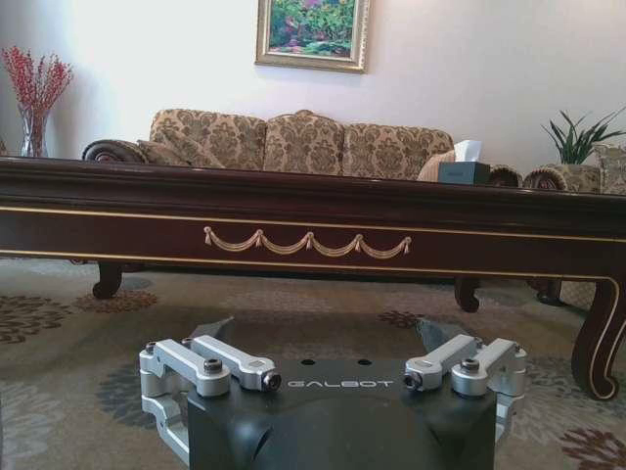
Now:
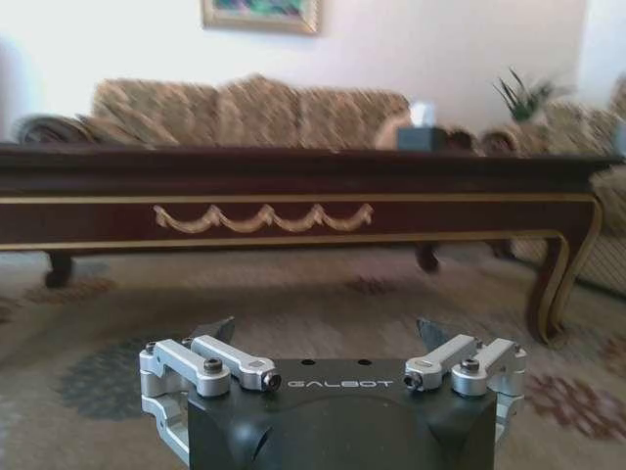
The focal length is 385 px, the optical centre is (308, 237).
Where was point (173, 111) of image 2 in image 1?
[222, 138]
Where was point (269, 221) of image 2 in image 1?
[309, 246]
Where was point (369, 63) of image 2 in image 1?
[413, 100]
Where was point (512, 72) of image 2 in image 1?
[562, 114]
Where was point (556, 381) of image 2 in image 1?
[605, 437]
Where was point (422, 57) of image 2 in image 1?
[467, 95]
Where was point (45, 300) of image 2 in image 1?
[92, 309]
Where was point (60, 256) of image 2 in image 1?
[109, 269]
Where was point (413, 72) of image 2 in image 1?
[458, 110]
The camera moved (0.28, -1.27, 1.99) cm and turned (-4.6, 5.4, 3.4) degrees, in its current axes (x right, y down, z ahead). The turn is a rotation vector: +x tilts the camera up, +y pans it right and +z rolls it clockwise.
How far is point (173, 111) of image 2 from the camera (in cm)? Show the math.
Same point in image 1: (222, 138)
Lens distortion: small
With the camera's turn undone = (222, 138) rotated by (4.6, -5.4, -3.4) degrees = (173, 108)
Shift in y = 108 - 111 = -3 px, too small to triangulate
Depth: about 236.4 cm
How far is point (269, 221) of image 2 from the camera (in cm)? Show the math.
Same point in image 1: (309, 246)
Lens distortion: small
With the camera's turn undone = (309, 246) rotated by (4.6, -5.4, -3.4) degrees = (272, 216)
Shift in y = 216 - 221 = -5 px, too small to triangulate
Depth: about 82.3 cm
